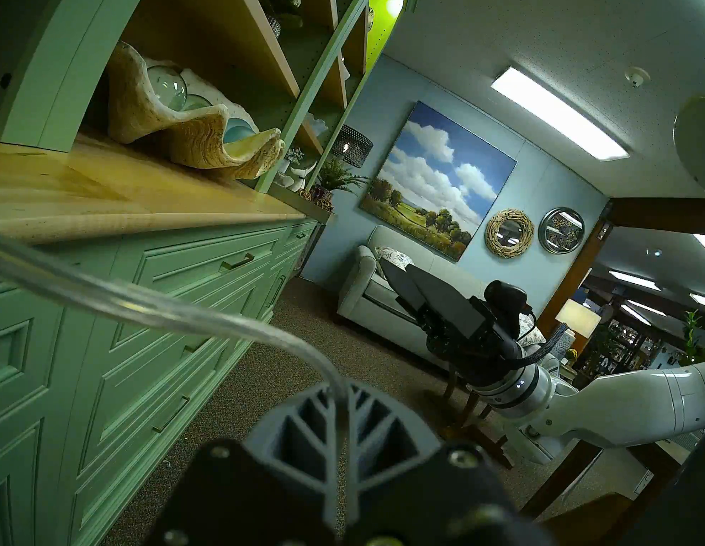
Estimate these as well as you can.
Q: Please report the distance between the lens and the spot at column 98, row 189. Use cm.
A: 28.9 cm
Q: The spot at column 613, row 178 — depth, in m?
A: 3.322 m
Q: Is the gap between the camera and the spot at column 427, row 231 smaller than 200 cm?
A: no
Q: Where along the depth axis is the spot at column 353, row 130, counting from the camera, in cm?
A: 332.0 cm
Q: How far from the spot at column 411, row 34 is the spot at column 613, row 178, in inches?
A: 97.9 in
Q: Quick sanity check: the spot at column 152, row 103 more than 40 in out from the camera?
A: no
